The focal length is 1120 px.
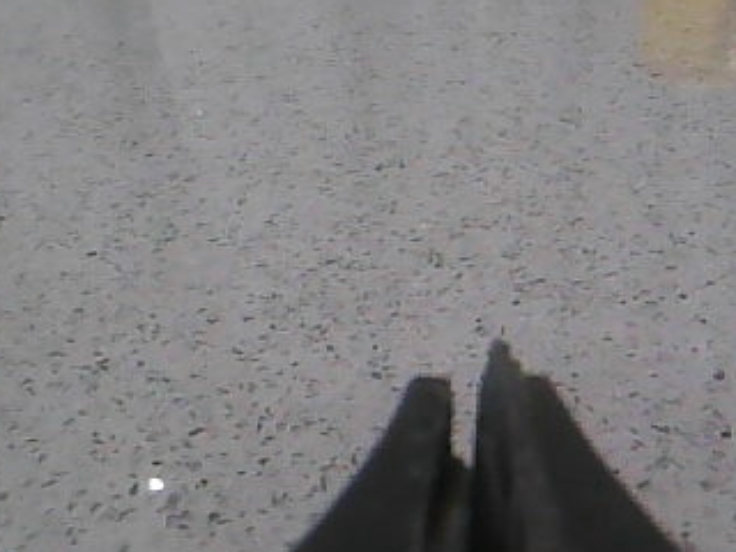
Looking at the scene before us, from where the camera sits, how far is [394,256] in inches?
11.97

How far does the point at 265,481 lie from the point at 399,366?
0.044 meters

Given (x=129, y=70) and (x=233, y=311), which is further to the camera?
(x=129, y=70)

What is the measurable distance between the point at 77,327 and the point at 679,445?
0.493 ft

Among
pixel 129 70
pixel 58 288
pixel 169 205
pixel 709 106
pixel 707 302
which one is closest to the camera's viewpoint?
pixel 707 302

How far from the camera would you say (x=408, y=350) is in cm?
26.3

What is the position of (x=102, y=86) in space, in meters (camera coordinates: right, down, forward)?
(-0.102, -0.074, 0.446)

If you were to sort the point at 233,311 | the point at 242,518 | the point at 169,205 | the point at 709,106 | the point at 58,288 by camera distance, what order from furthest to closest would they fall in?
the point at 709,106 → the point at 169,205 → the point at 58,288 → the point at 233,311 → the point at 242,518

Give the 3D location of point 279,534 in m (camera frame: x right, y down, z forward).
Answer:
(-0.016, 0.048, 0.216)

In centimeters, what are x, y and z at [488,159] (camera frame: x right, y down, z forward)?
(3.8, -3.7, 35.3)

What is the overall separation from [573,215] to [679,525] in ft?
0.413

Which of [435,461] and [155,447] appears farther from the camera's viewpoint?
[155,447]

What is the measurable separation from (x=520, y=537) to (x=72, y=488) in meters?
0.163

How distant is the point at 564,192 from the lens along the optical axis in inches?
12.84

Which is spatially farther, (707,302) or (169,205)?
(169,205)

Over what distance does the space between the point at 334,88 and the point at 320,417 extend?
20.3 centimetres

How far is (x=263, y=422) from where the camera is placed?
9.69 inches

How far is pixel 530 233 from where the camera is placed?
1.004 ft

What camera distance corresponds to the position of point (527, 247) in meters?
0.300

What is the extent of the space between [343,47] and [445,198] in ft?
0.505

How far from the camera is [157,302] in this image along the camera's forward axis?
0.970ft

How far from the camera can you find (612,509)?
0.089 m

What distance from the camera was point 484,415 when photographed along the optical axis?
0.402 ft
